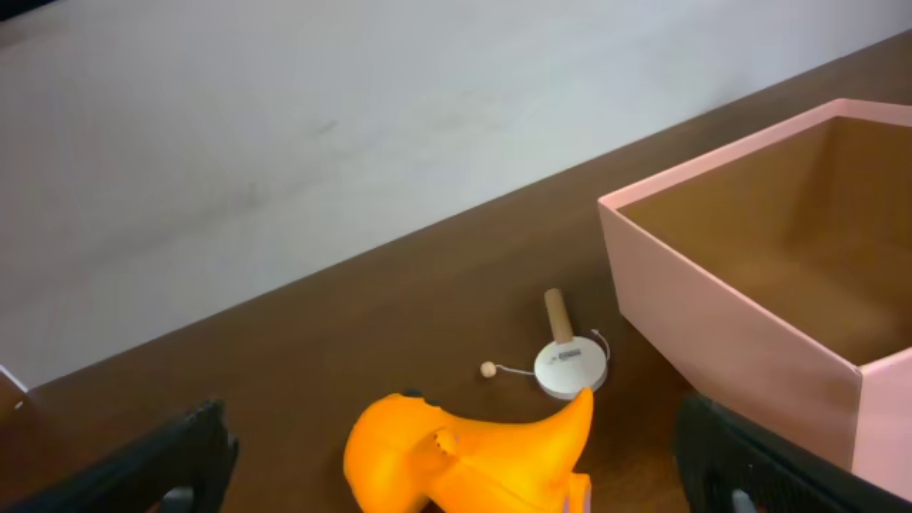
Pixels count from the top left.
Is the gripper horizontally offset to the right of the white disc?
Nope.
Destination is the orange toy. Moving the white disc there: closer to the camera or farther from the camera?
Closer.
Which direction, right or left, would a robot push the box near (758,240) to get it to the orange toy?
Left.
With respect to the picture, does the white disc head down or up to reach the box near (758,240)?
Up.
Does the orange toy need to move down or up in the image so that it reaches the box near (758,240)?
Up.
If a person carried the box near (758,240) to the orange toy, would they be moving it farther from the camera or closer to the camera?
Closer.
